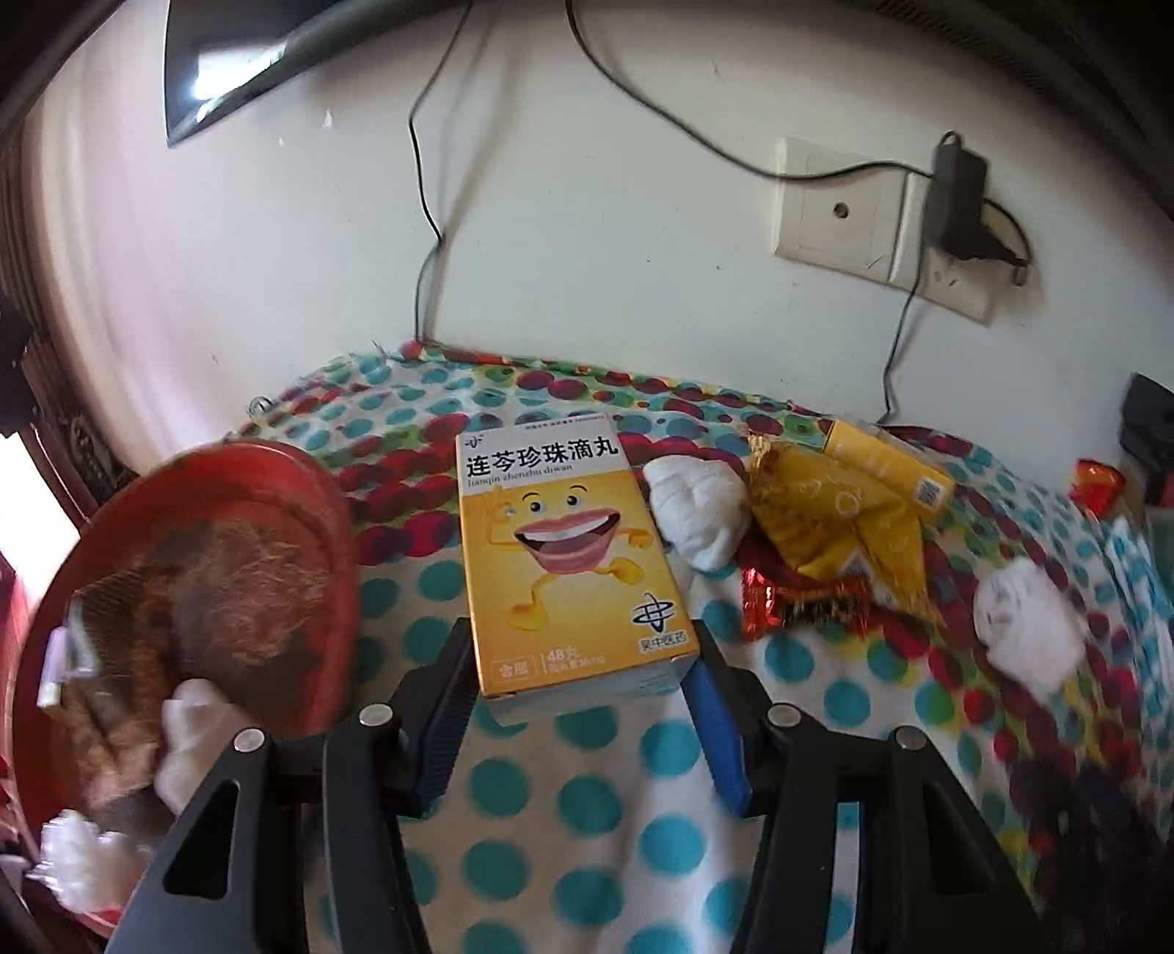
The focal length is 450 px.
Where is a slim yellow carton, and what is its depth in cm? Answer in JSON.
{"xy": [580, 617], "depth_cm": 10.0}
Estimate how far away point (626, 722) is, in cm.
16.1
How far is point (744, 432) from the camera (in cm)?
29.4
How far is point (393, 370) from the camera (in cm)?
36.4
